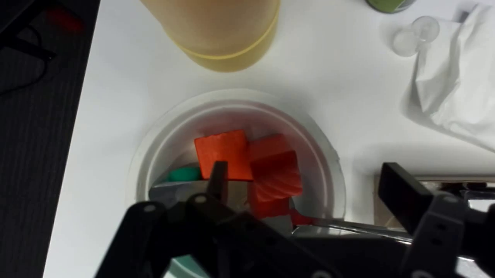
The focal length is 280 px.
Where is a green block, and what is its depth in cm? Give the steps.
Pixel: (184, 173)
Endpoints: (168, 174), (200, 173)
Size in pixels = √((200 − 168)² + (174 − 173)²) = 32 px
Real size ≈ 2.6 cm
Distance = focal length × real size ÷ size in pixels = 280 × 2.6 ÷ 32 = 22.8 cm
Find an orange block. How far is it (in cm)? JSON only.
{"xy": [220, 149], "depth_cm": 21.2}
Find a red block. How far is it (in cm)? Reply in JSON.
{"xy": [275, 166], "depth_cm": 17.8}
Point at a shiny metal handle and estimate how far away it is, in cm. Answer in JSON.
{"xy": [359, 227], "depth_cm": 17.0}
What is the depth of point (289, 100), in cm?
25.7
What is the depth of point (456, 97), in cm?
23.6
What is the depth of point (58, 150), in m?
1.10
